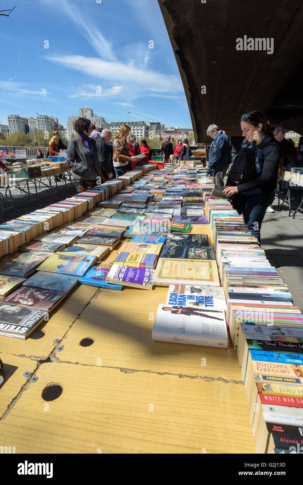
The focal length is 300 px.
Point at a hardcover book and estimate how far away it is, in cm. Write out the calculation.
Position in the image: (190, 326)
Endpoints: (154, 322), (226, 330)
Size in the image = √((226 − 154)² + (330 − 322)²) = 72 px
Real size ≈ 22.5 cm
Distance = focal length × real size ÷ size in the image = 300 × 22.5 ÷ 72 = 93.8 cm
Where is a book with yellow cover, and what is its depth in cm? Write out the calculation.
Position in the image: (186, 272)
Endpoints: (156, 271), (217, 273)
Size in the image = √((217 − 156)² + (273 − 271)²) = 61 px
Real size ≈ 25.2 cm
Distance = focal length × real size ÷ size in the image = 300 × 25.2 ÷ 61 = 123.9 cm
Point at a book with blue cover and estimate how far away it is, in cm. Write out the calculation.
Position in the image: (98, 278)
Endpoints: (84, 274), (122, 286)
Size in the image = √((122 − 84)² + (286 − 274)²) = 40 px
Real size ≈ 16.1 cm
Distance = focal length × real size ÷ size in the image = 300 × 16.1 ÷ 40 = 120.8 cm
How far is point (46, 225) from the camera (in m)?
1.662
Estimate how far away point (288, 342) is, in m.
0.827
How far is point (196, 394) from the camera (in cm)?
80.1
